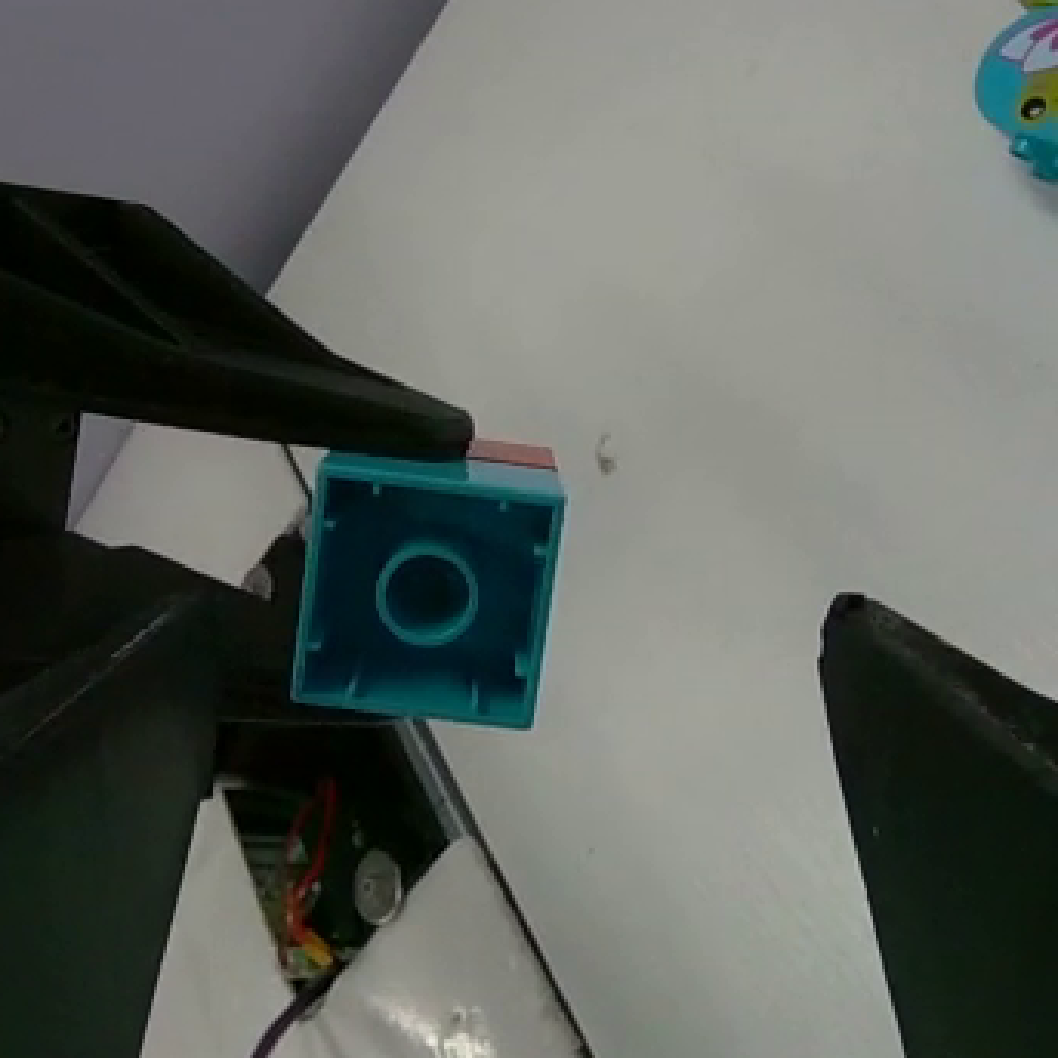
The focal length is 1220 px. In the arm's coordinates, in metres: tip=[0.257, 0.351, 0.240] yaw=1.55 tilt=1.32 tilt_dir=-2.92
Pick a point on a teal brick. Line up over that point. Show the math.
Teal brick: pixel (433, 590)
Where the gripper would land: (552, 630)
Offset right in the image ≈ -0.014 m
Offset up in the image ≈ 0.007 m
Image right, in the arm's axes = (cos(yaw), sin(yaw)) = (cos(1.55), sin(1.55)) = (0.021, 1.000)
Image up, in the arm's axes = (-sin(yaw), cos(yaw)) = (-1.000, 0.021)
Move = offset right × image right + offset up × image up = -0.014 × (0.021, 1.000) + 0.007 × (-1.000, 0.021) = (-0.007, -0.014) m
New position = tip + move = (0.257, 0.351) + (-0.007, -0.014) = (0.250, 0.337) m
Distance to move = √((-0.007)² + (-0.014)²) = 0.016 m
Lined up before moving (within 0.02 m)? 0.016 < 0.02, so yes
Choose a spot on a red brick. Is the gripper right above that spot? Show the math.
Red brick: pixel (519, 458)
Where the gripper would land: (552, 630)
Offset right in the image ≈ -0.012 m
Offset up in the image ≈ 0.028 m
Image right, in the arm's axes = (cos(yaw), sin(yaw)) = (cos(1.55), sin(1.55)) = (0.021, 1.000)
Image up, in the arm's axes = (-sin(yaw), cos(yaw)) = (-1.000, 0.021)
Move = offset right × image right + offset up × image up = -0.012 × (0.021, 1.000) + 0.028 × (-1.000, 0.021) = (-0.028, -0.011) m
New position = tip + move = (0.257, 0.351) + (-0.028, -0.011) = (0.229, 0.340) m
Distance to move = √((-0.028)² + (-0.011)²) = 0.030 m
Lined up (within 0.02 m)? 0.030 ≥ 0.02, so no
